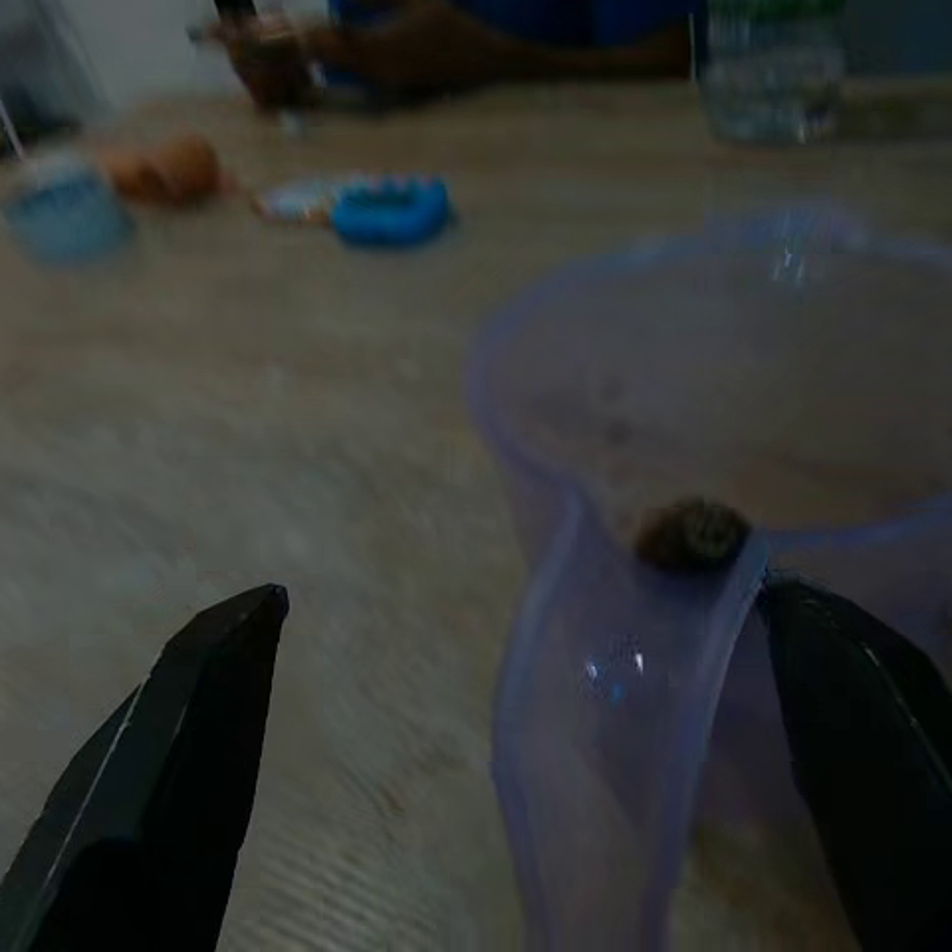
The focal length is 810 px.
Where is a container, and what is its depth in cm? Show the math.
Location: (774, 70)
Endpoints: (703, 71), (843, 71)
Size in pixels = 843 - 703 = 140 px
Actual size ≈ 8.1 cm
Distance = focal length × actual size / size in pixels = 810 × 8.1 / 140 = 46.9 cm
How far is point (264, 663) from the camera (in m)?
0.102
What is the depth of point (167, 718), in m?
0.076
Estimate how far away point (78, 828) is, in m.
0.066
